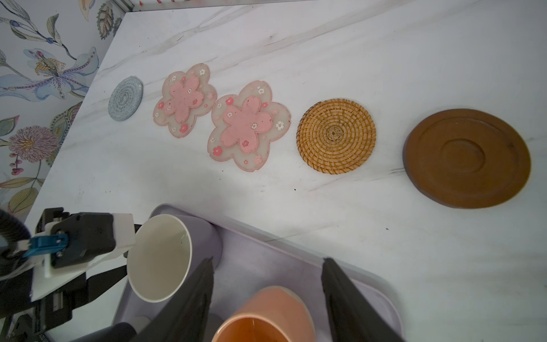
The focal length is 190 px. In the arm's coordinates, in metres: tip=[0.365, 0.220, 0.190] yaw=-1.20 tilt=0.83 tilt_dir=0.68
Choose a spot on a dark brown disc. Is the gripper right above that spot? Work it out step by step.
Dark brown disc: at (466, 156)
Spot straight below the gripper: (309, 247)
Error right in the image ≈ 0.183 m
Error up in the image ≈ 0.096 m
Image right, in the arm's axes = (cos(yaw), sin(yaw)) = (cos(-1.20), sin(-1.20)) = (0.362, -0.932)
Image up, in the arm's axes = (-sin(yaw), cos(yaw)) = (0.932, 0.362)
Move = error right * image right + error up * image up = 0.183 * (0.362, -0.932) + 0.096 * (0.932, 0.362) = (0.156, -0.136) m
Goal = tip + move = (0.365, 0.220) + (0.156, -0.136) = (0.521, 0.084) m
Distance to move = sqrt(0.156^2 + (-0.136)^2) = 0.207 m
Lined up (within 0.02 m)? 0.207 >= 0.02, so no
